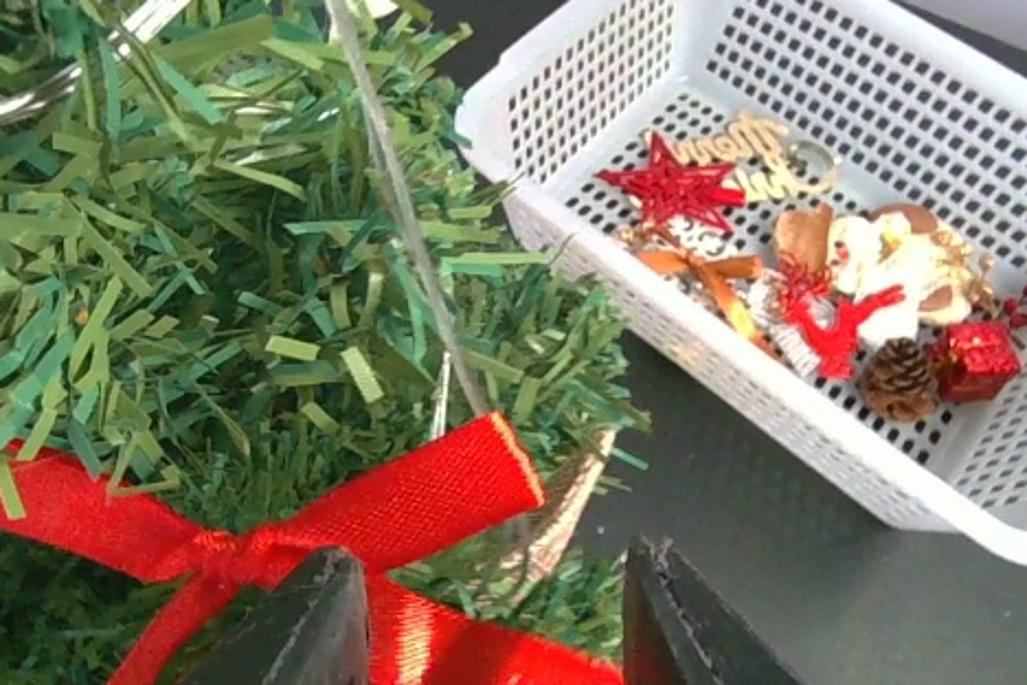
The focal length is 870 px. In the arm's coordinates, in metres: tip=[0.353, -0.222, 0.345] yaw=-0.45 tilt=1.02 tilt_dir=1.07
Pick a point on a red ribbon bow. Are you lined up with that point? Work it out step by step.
Red ribbon bow: at (514, 683)
Spot straight below the gripper: (494, 621)
Error right in the image ≈ 0.003 m
Error up in the image ≈ -0.006 m
Image right, in the arm's axes = (cos(yaw), sin(yaw)) = (cos(-0.45), sin(-0.45)) = (0.900, -0.435)
Image up, in the arm's axes = (-sin(yaw), cos(yaw)) = (0.435, 0.900)
Move = error right × image right + error up × image up = 0.003 × (0.900, -0.435) + (-0.006) × (0.435, 0.900) = (0.000, -0.007) m
New position = tip + move = (0.353, -0.222) + (0.000, -0.007) = (0.353, -0.229) m
Distance to move = √(0.000² + (-0.007)²) = 0.007 m
Lined up (within 0.02 m)? 0.007 < 0.02, so yes
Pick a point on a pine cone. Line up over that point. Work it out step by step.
Pine cone: at (898, 378)
Spot straight below the gripper: (494, 621)
Error right in the image ≈ 0.232 m
Error up in the image ≈ 0.190 m
Image right, in the arm's axes = (cos(yaw), sin(yaw)) = (cos(-0.45), sin(-0.45)) = (0.900, -0.435)
Image up, in the arm's axes = (-sin(yaw), cos(yaw)) = (0.435, 0.900)
Move = error right × image right + error up × image up = 0.232 × (0.900, -0.435) + 0.190 × (0.435, 0.900) = (0.291, 0.070) m
New position = tip + move = (0.353, -0.222) + (0.291, 0.070) = (0.644, -0.152) m
Distance to move = √(0.291² + 0.070²) = 0.299 m
Already lined up (within 0.02 m)? 0.299 ≥ 0.02, so no
